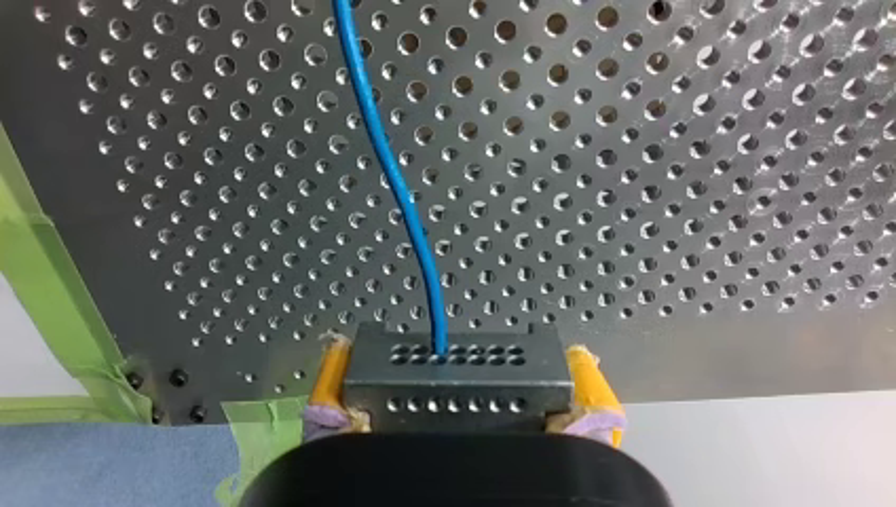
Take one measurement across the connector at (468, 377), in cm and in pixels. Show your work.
Actual size: about 4.1 cm
Edges: (345, 377), (569, 377)
Size in the image = 569 - 345 = 224 px
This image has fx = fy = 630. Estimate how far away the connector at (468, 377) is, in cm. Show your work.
Depth = focal length * actual size / size in the image = 630 * 4.1 / 224 = 11.5 cm
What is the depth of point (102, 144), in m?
0.299
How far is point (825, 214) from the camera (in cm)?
29.8
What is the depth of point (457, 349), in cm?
12.3
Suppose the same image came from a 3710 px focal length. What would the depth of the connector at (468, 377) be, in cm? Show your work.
Depth = focal length * actual size / size in the image = 3710 * 4.1 / 224 = 67.9 cm
